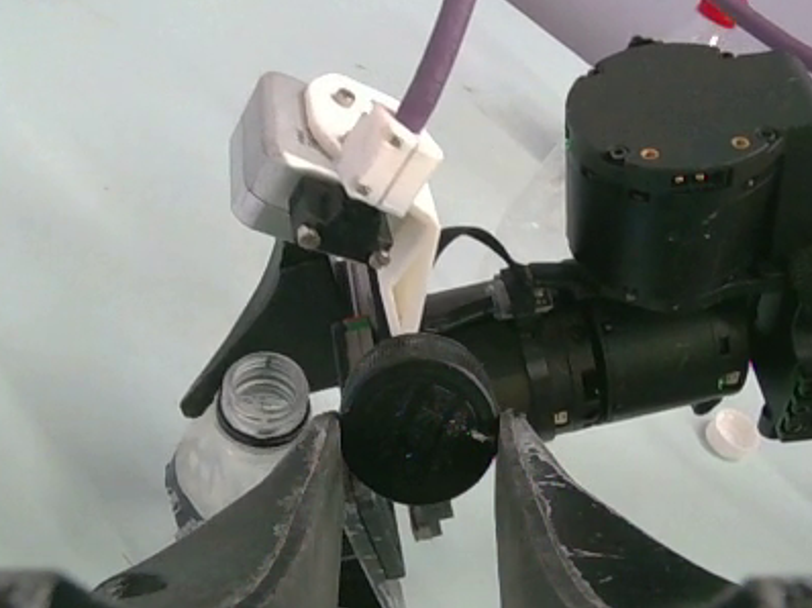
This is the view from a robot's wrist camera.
To get the white cap located at [733, 435] sliding toward the black bottle cap located at [419, 411], which side of it do I hit, right or left, camera view? Answer: right
If the white cap located at [733, 435] were nudged slightly to the right in the image, would the gap between it and the black bottle cap located at [419, 411] in the photo shrink? Answer: no
To get the white cap located at [733, 435] sharp after focusing on the black bottle cap located at [419, 411], would the focus have to move closer in? Answer: no
